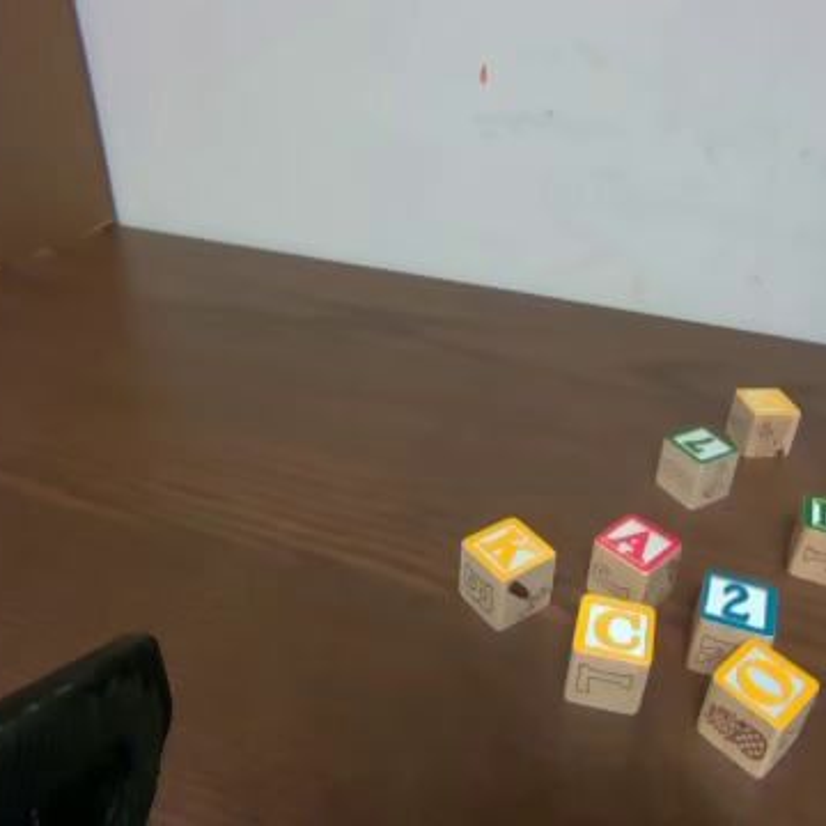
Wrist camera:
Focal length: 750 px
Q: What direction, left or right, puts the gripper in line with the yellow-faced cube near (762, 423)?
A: right
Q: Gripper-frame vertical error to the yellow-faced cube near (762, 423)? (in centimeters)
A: down 12.4 cm
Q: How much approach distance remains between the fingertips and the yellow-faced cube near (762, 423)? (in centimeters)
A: 31.6 cm
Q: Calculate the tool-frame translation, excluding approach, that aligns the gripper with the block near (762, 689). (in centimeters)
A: right 8.6 cm, down 13.3 cm
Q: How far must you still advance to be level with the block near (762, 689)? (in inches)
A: 4.9 in
